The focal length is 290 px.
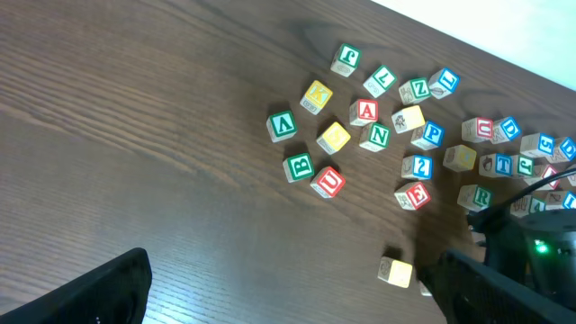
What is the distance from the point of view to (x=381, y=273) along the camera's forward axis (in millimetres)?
400

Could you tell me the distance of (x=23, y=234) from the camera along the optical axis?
32.8 cm

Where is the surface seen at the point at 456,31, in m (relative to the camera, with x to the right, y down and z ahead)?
(0.278, -0.219, 0.483)

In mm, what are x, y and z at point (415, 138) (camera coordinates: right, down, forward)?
(187, -36, 436)

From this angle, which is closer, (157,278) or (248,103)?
(157,278)

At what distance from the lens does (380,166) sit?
43.2cm

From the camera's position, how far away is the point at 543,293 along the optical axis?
0.749 ft

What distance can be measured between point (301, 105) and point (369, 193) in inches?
6.24

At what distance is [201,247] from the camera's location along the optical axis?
36.5 centimetres

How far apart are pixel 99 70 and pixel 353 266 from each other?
42.3 centimetres

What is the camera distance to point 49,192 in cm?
34.0

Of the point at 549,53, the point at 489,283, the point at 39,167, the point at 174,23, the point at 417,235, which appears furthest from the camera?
the point at 549,53

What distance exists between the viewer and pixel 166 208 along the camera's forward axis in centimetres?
36.3

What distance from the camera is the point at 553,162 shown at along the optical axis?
19.46 inches

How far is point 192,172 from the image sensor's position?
0.38m

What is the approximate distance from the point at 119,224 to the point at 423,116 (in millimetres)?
455

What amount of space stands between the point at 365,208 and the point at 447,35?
33.4 centimetres

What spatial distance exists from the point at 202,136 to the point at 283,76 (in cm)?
14.4

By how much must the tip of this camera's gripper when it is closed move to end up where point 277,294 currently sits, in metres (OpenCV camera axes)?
(-0.015, 0.137, 0.280)

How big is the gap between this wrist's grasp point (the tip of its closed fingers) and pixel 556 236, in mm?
238

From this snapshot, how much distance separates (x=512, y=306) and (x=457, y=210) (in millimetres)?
438

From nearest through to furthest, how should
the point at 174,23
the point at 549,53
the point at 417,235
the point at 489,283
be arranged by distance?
the point at 489,283 < the point at 174,23 < the point at 417,235 < the point at 549,53

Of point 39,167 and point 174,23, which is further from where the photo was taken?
point 174,23

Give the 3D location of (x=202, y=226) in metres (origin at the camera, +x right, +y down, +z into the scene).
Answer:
(-0.110, 0.081, 0.369)

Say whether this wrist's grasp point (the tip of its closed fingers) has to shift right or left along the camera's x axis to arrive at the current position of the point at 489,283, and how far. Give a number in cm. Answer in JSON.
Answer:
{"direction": "right", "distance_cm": 5.1}

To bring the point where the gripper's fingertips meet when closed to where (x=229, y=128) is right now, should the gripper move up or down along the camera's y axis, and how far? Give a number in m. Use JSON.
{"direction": "up", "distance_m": 0.080}

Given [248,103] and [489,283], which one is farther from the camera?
[248,103]
